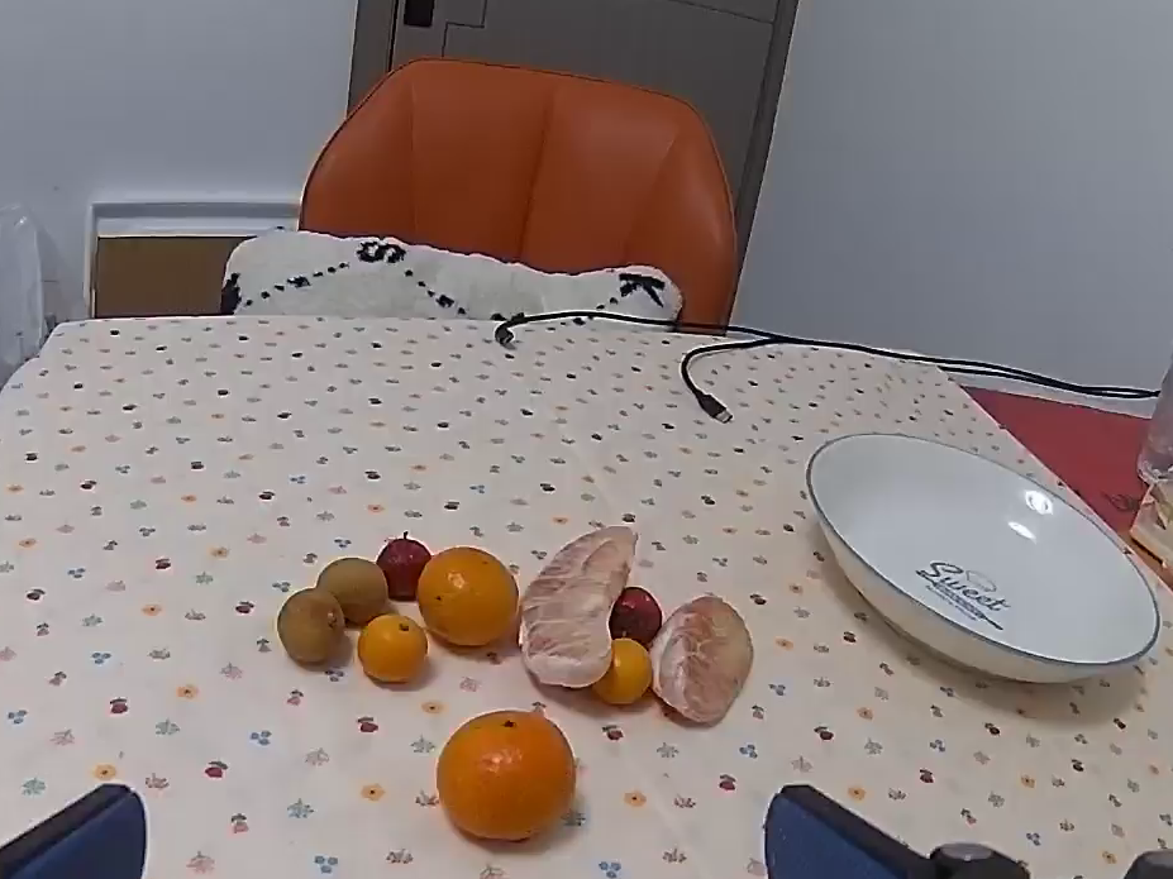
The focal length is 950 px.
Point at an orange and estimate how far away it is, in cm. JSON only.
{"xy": [508, 767], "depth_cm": 27.7}
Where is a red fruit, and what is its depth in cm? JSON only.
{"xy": [634, 619], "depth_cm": 36.6}
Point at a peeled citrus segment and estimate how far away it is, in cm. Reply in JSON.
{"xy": [564, 612], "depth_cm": 35.6}
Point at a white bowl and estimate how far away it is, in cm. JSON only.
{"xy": [986, 567], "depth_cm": 46.1}
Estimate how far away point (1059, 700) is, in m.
0.381
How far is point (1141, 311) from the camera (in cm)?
94.1
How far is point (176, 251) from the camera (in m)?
1.620
